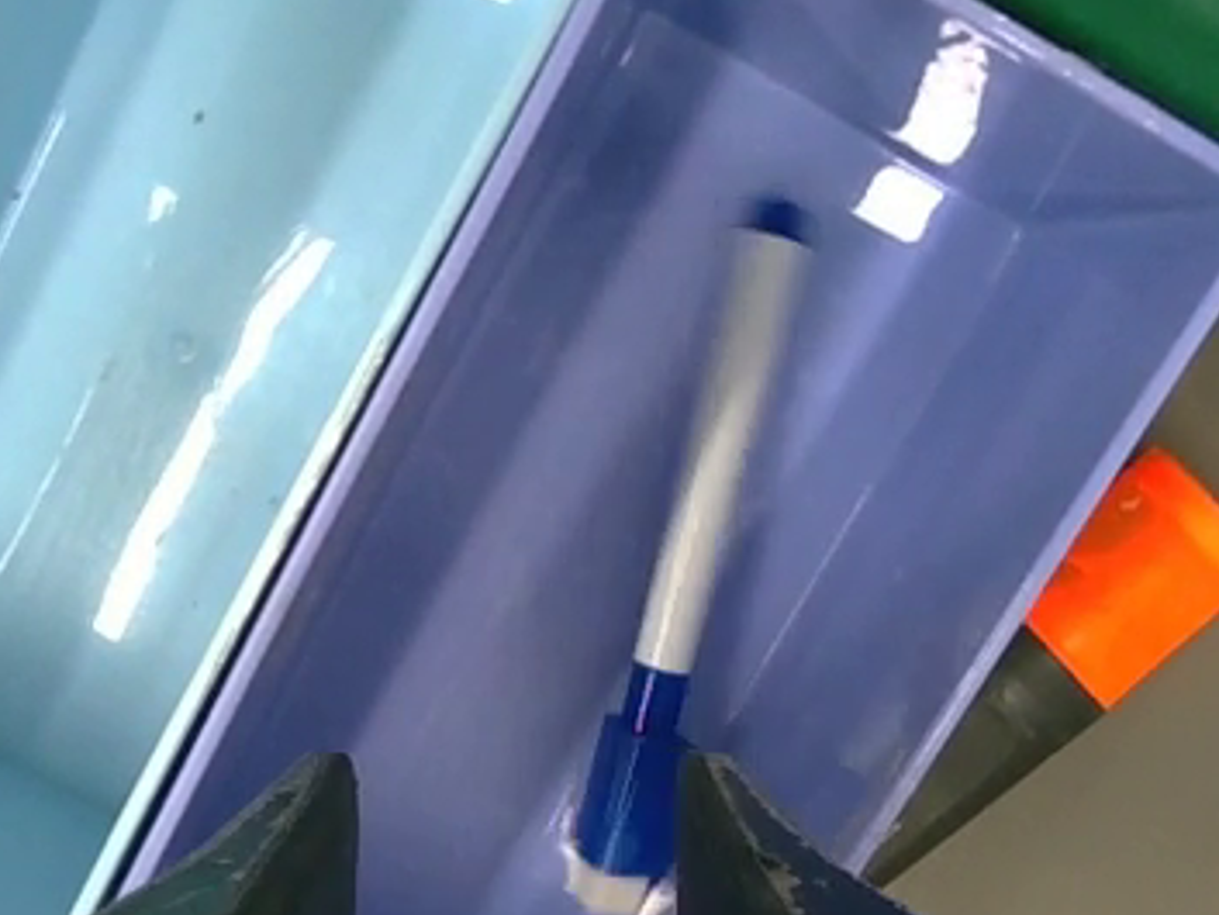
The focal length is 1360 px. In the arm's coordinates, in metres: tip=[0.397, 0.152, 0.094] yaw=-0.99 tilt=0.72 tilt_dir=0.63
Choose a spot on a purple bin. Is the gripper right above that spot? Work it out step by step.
Purple bin: pixel (1037, 243)
Where the gripper would land: (538, 652)
Error right in the image ≈ 0.072 m
Error up in the image ≈ 0.064 m
Image right, in the arm's axes = (cos(yaw), sin(yaw)) = (cos(-0.99), sin(-0.99)) = (0.549, -0.836)
Image up, in the arm's axes = (-sin(yaw), cos(yaw)) = (0.836, 0.549)
Move = error right × image right + error up × image up = 0.072 × (0.549, -0.836) + 0.064 × (0.836, 0.549) = (0.093, -0.025) m
New position = tip + move = (0.397, 0.152) + (0.093, -0.025) = (0.490, 0.127) m
Distance to move = √(0.093² + (-0.025)²) = 0.096 m
Lined up (within 0.02 m)? 0.096 ≥ 0.02, so no
